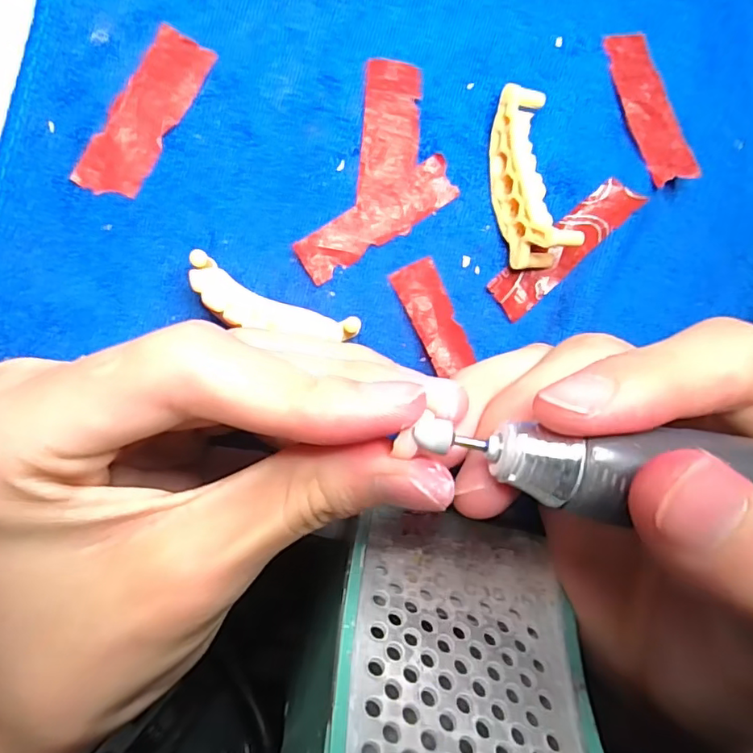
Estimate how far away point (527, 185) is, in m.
0.167
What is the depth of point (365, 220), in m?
0.177
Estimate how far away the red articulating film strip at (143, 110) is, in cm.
17.0
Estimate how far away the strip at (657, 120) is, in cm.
18.7
